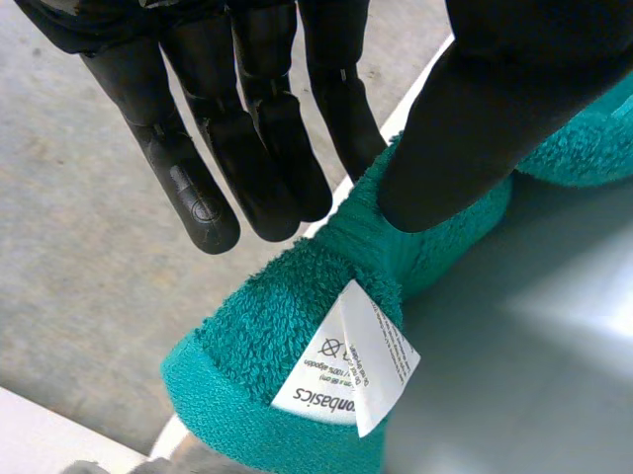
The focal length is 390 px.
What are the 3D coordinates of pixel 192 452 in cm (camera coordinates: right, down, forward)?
(-12.5, 21.3, 38.5)

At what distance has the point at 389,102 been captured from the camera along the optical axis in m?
0.73

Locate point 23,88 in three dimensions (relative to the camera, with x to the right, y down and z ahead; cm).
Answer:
(-42.9, -22.2, 56.1)

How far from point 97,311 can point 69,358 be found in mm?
85

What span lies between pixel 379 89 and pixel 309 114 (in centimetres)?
14.8

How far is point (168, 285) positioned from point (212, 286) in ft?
0.23

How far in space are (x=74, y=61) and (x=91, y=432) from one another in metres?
0.57

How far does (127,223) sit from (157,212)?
0.05m

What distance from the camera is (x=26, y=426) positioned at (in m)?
0.54

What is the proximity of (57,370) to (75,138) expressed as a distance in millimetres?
363

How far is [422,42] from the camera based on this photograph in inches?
29.39

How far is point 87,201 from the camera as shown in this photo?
597 mm

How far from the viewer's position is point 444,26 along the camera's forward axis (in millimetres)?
761

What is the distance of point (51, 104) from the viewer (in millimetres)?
573

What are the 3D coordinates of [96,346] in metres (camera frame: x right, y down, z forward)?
(-0.354, 0.170, 0.618)

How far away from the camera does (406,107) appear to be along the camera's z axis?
69.5 cm

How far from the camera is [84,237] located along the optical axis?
23.62 inches

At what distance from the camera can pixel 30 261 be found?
58.1cm
